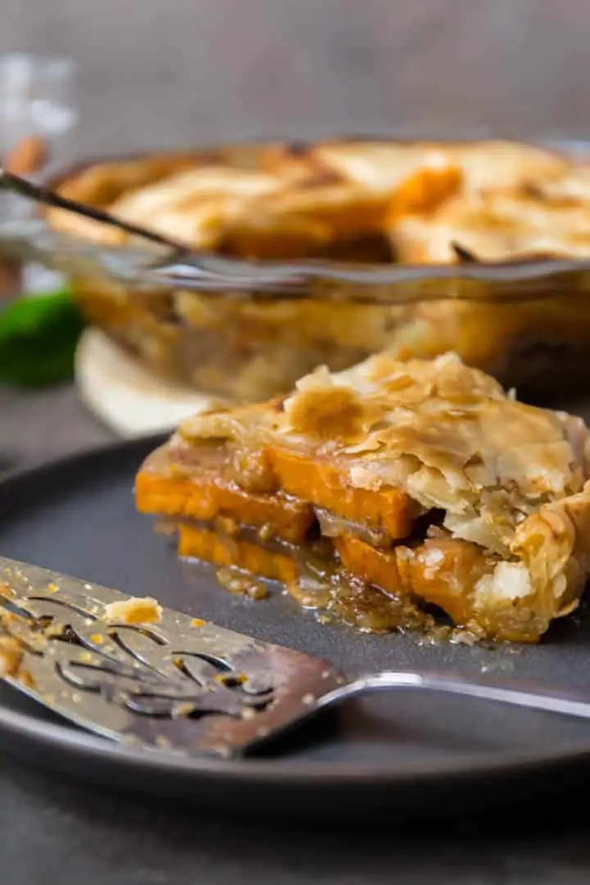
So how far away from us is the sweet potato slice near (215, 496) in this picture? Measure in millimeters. The sweet potato slice near (215, 496) sits about 490 mm away.
